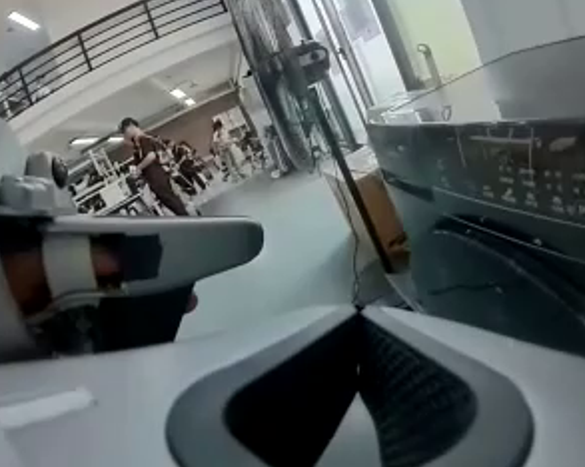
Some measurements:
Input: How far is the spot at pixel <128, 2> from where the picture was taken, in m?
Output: approx. 3.408 meters
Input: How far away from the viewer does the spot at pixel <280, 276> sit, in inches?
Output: approx. 78.1 inches
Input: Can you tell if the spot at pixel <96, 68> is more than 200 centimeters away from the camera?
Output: yes
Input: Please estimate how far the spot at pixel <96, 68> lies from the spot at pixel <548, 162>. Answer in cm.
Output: approx. 515.7 centimeters
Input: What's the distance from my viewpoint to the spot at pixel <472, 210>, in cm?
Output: approx. 33.4 centimeters
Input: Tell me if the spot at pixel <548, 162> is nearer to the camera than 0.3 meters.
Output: yes
